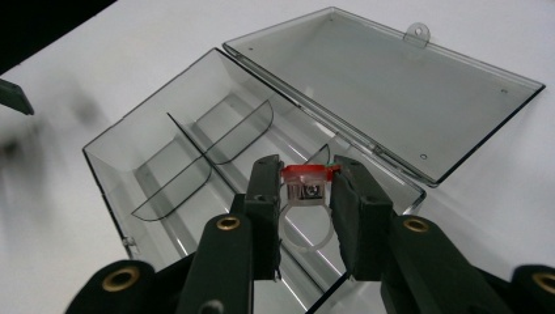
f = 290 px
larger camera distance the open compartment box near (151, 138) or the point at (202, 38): point at (202, 38)
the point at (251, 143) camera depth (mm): 216
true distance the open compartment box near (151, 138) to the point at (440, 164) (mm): 207
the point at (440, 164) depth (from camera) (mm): 171
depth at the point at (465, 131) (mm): 177
